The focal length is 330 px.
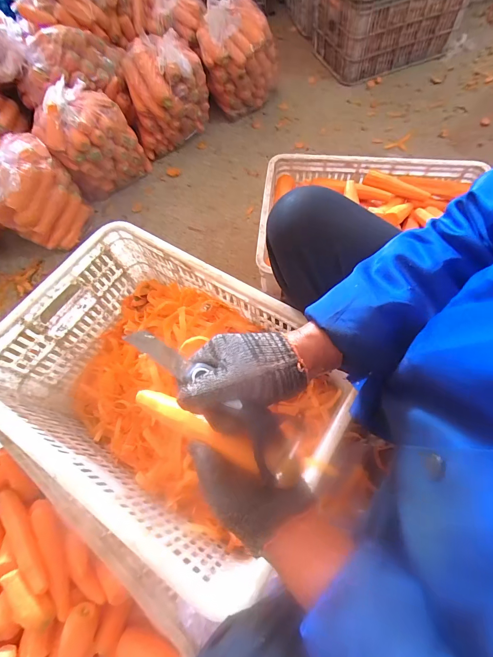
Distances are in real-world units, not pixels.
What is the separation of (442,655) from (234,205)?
3.649 ft

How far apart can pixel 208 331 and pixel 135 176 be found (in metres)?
0.795

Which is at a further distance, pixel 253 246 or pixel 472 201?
pixel 253 246

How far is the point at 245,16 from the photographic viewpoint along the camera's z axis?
3.534 feet

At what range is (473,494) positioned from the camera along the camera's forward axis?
0.682ft

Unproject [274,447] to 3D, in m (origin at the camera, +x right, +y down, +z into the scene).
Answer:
(0.026, 0.109, 0.309)

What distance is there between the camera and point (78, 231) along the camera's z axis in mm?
1101

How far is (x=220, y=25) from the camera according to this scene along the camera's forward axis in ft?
3.506

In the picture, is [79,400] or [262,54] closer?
[79,400]

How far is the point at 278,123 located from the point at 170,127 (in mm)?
429

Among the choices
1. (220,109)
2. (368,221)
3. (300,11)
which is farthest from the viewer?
(300,11)

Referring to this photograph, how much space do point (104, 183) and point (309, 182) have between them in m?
0.727

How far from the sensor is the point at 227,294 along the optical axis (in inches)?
26.00

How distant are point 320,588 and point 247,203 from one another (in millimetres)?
1049

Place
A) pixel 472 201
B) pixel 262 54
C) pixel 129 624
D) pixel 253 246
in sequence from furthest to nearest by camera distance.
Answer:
pixel 262 54 → pixel 253 246 → pixel 129 624 → pixel 472 201

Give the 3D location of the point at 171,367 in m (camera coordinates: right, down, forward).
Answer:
(-0.074, 0.037, 0.329)

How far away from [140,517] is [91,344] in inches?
17.83

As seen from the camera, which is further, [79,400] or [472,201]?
[79,400]

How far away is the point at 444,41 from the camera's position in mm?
1298

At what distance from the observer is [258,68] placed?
116.4 cm

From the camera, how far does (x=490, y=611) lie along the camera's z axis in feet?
0.603

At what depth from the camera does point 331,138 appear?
1.198 meters

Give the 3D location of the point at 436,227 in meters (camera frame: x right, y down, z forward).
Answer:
(0.189, -0.101, 0.315)
